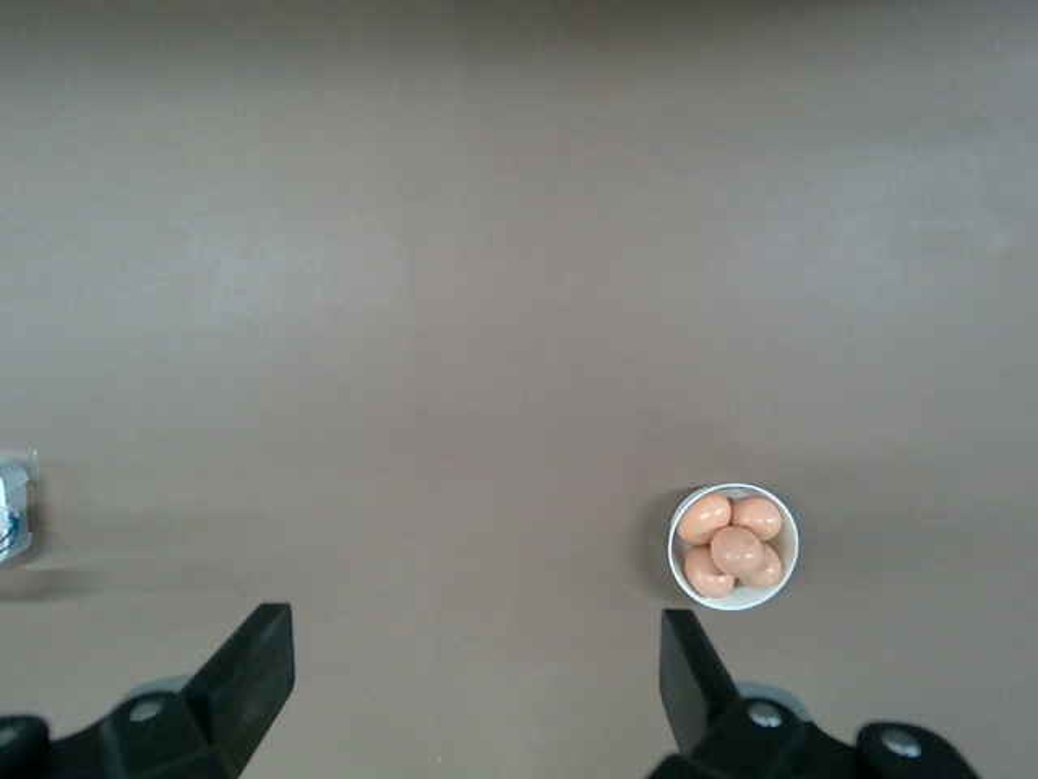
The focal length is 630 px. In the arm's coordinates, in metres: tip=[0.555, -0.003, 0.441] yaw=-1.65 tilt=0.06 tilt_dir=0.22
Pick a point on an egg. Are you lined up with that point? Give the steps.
Egg: at (707, 515)
Where the gripper would land: (515, 425)
Offset right in the image: about 0.175 m
Offset up in the image: about -0.078 m
Image right, in the arm's axes = (cos(yaw), sin(yaw)) = (cos(-1.65), sin(-1.65)) = (-0.079, -0.997)
Image up, in the arm's axes = (-sin(yaw), cos(yaw)) = (0.997, -0.079)
Move = offset right * image right + offset up * image up = 0.175 * (-0.079, -0.997) + (-0.078) * (0.997, -0.079) = (-0.092, -0.168) m
Goal = tip + move = (0.555, -0.003) + (-0.092, -0.168) = (0.463, -0.171) m
Length of the move = sqrt((-0.092)^2 + (-0.168)^2) = 0.192 m
Lined up (within 0.02 m)? 0.192 >= 0.02, so no
